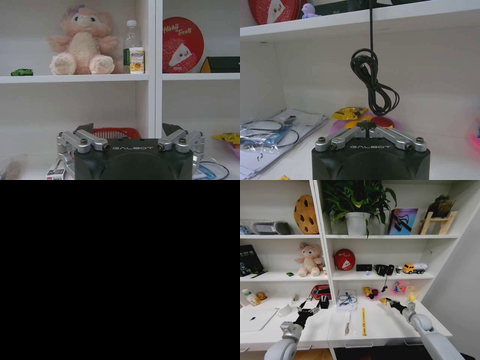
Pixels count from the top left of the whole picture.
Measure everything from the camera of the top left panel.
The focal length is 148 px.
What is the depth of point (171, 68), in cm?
56.4
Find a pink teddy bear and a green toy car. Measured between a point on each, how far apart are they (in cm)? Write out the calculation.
Pink teddy bear: pixel (81, 42), depth ≈ 50.0 cm
Green toy car: pixel (22, 72), depth ≈ 43.6 cm
Gap in the image plane ≈ 19.6 cm
Depth gap = 50.0 − 43.6 = 6.4 cm
Straight-line distance = √(gap in the image plane² + depth gap²) = √(19.6² + 6.4²) = 20.6 cm
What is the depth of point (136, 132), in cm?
59.9
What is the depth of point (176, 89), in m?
0.652
